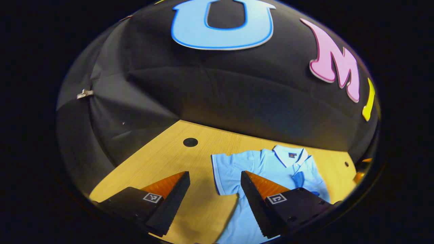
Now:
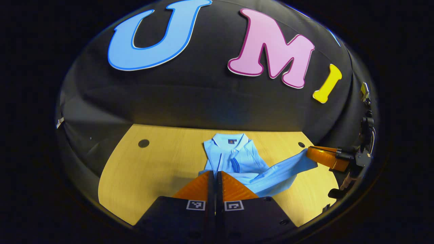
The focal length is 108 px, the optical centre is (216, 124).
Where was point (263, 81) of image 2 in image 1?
[335, 89]
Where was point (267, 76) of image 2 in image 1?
[337, 84]
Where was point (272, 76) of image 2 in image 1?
[341, 85]
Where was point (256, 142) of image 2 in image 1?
[315, 159]
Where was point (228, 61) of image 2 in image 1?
[309, 62]
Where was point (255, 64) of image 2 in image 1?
[329, 70]
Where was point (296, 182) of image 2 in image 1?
out of view
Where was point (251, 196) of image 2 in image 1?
on the gripper
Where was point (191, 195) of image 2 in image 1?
on the gripper
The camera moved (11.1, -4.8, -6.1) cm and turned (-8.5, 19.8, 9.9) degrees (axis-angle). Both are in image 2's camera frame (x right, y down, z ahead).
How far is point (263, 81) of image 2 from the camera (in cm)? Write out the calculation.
In image 1: (335, 89)
Lens distortion: too large to triangulate
Depth ≈ 30.7 cm
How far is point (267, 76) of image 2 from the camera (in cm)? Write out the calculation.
In image 1: (337, 84)
Lens distortion: too large to triangulate
Depth ≈ 28.9 cm
